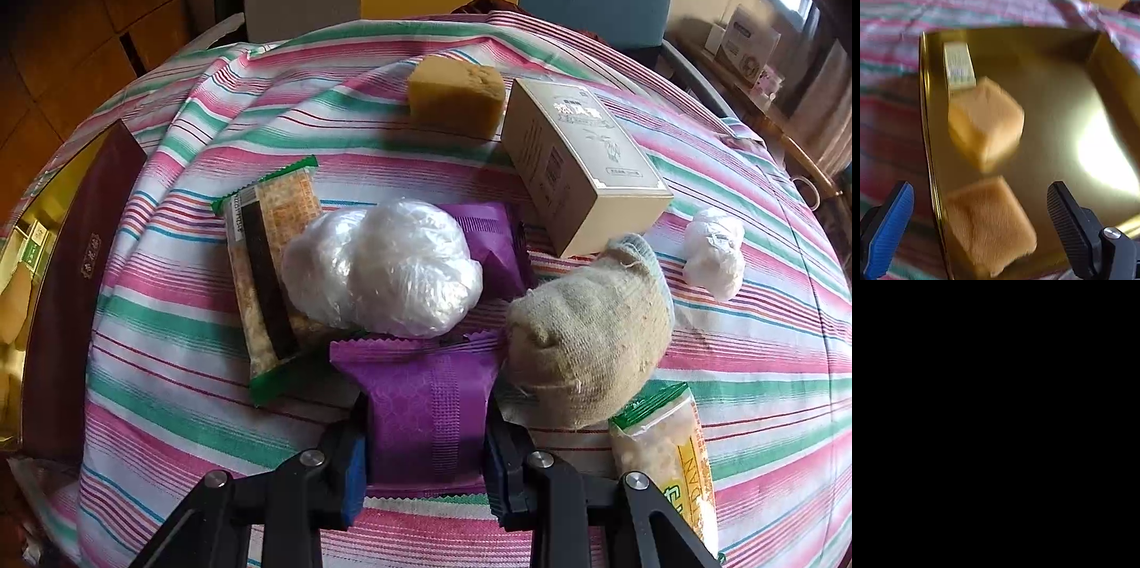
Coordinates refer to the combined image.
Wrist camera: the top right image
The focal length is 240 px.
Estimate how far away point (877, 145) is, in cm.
23.1
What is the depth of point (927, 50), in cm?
28.8
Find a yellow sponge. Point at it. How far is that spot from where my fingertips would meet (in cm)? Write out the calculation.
Where the fingertips would meet: pixel (979, 181), depth ≈ 13.1 cm
Yellow sponge: pixel (985, 122), depth ≈ 21.4 cm
Forward = object depth − fingertip depth = 21.4 − 13.1 = 8.3 cm
Right of the fingertips ≈ 0.5 cm
Down from the fingertips ≈ -3.2 cm
Total distance = √(forward² + right² + down²) = √(8.3² + 0.5² + (-3.2)²) = 8.9 cm
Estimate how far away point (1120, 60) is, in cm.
29.1
